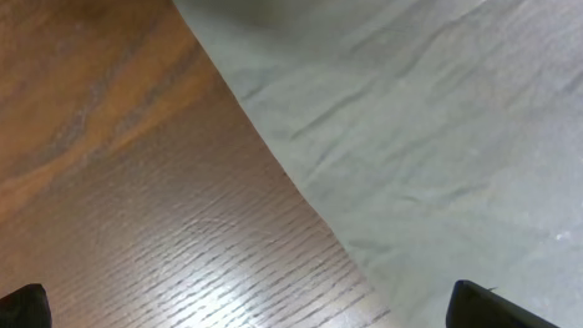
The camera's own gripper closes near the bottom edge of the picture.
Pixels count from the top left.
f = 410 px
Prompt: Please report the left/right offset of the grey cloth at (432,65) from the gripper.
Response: Estimate: 8.8 cm right.

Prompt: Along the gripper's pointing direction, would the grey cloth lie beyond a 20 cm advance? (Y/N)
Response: N

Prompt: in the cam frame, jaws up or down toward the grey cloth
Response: The answer is up.

